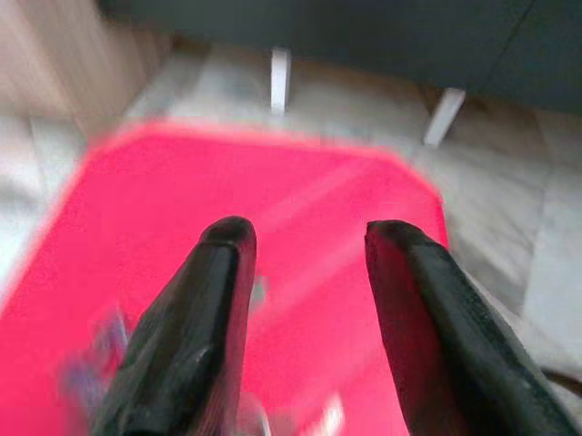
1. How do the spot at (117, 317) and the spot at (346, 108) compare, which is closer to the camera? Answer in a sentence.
The spot at (117, 317) is closer to the camera.
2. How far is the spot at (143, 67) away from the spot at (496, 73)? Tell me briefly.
Around 79.5cm, point to point.
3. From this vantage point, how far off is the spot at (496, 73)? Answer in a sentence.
The depth is 64.4cm.
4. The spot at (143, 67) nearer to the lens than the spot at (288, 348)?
no
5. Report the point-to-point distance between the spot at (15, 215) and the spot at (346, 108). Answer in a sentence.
The distance is about 79.4cm.
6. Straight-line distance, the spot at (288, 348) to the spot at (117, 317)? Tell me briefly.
About 9.5cm apart.
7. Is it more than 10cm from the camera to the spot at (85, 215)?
yes
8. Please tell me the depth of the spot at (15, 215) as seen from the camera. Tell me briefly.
Roughly 73.9cm.
